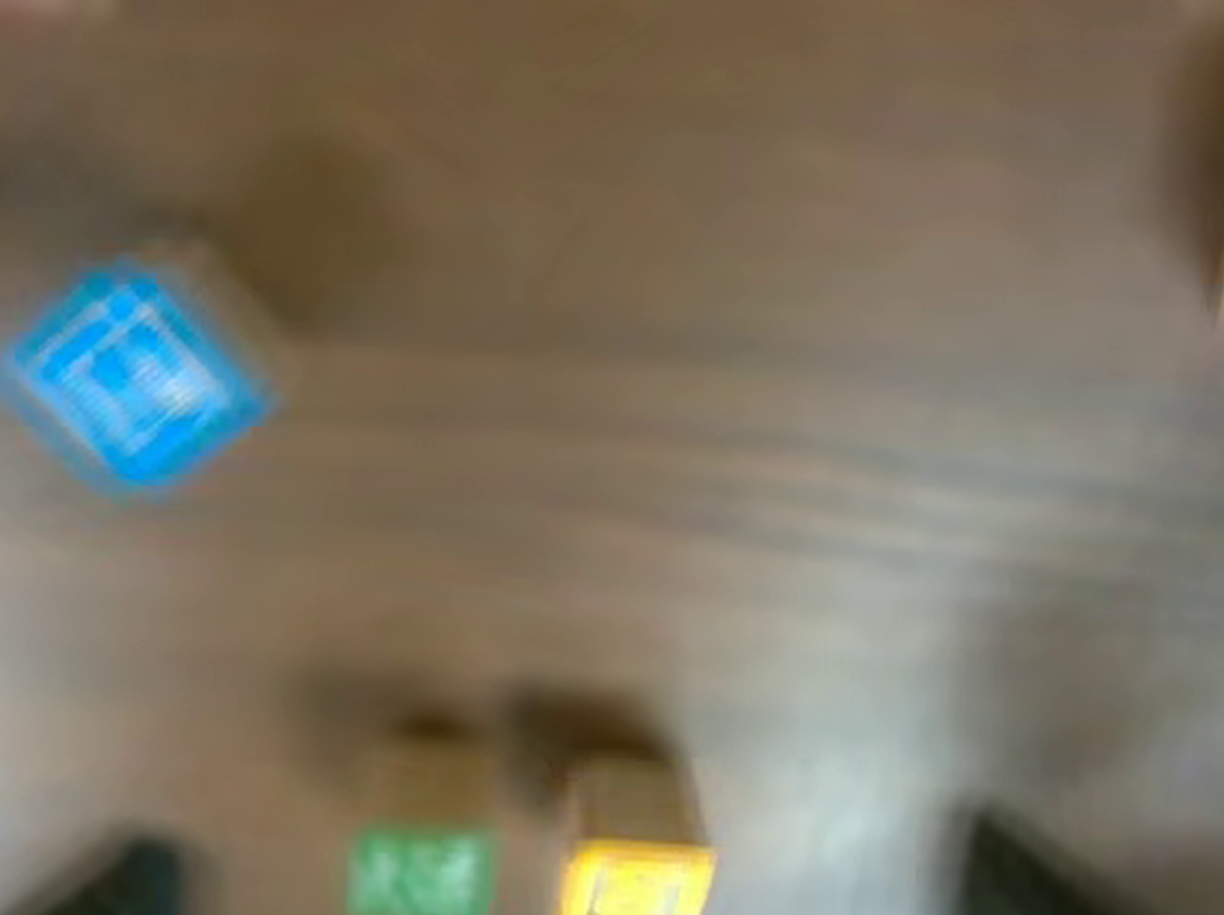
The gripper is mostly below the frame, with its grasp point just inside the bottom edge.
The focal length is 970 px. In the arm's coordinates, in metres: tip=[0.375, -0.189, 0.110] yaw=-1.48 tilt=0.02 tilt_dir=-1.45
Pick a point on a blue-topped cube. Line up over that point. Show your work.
Blue-topped cube: at (131, 383)
Spot straight below the gripper: (528, 457)
Offset right in the picture ~ -0.065 m
Offset up in the picture ~ 0.025 m
Picture right, in the arm's axes = (cos(yaw), sin(yaw)) = (cos(-1.48), sin(-1.48)) = (0.091, -0.996)
Picture up, in the arm's axes = (-sin(yaw), cos(yaw)) = (0.996, 0.091)
Move = offset right * picture right + offset up * picture up = -0.065 * (0.091, -0.996) + 0.025 * (0.996, 0.091) = (0.019, 0.067) m
New position = tip + move = (0.375, -0.189) + (0.019, 0.067) = (0.394, -0.122) m
Length of the move = sqrt(0.019**2 + 0.067**2) = 0.070 m
Already lined up (within 0.02 m)? 0.070 >= 0.02, so no
